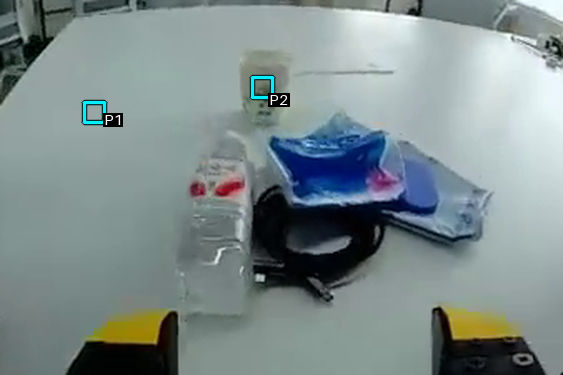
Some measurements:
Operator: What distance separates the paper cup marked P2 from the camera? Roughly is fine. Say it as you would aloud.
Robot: forty-one centimetres
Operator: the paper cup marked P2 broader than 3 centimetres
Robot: yes
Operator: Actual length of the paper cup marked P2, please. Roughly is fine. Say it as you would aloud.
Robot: ten centimetres
